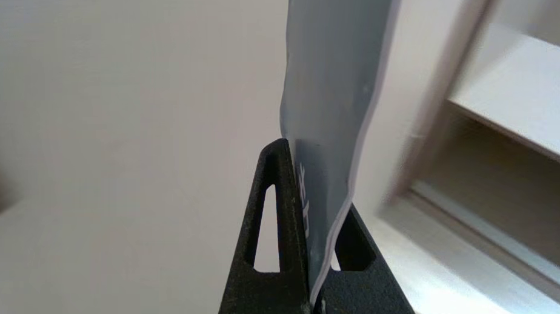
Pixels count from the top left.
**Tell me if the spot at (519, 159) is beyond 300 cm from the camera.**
no

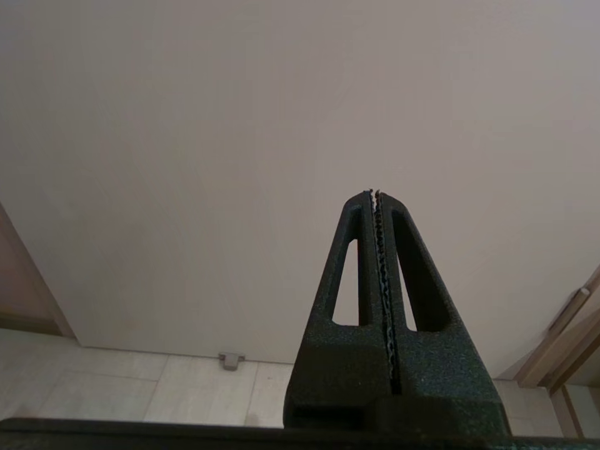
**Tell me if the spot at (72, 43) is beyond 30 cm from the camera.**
yes

